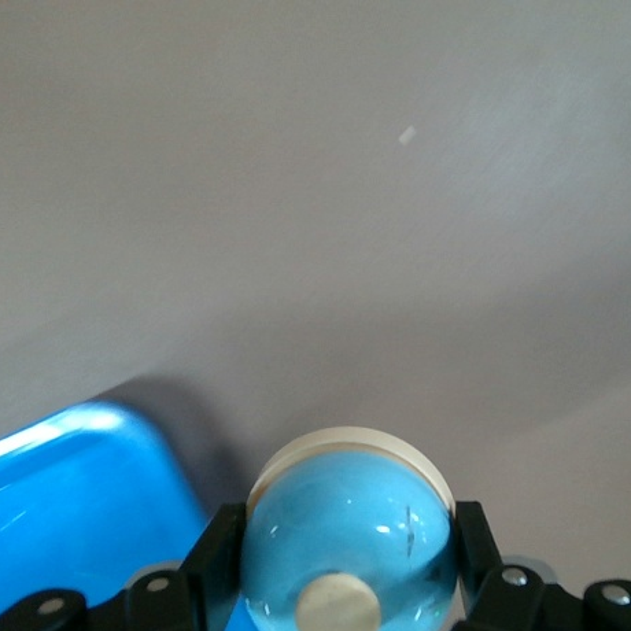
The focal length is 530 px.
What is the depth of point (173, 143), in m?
0.26
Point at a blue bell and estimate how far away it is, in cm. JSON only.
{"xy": [347, 550], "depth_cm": 12.7}
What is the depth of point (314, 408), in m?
0.28
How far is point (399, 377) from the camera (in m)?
0.28
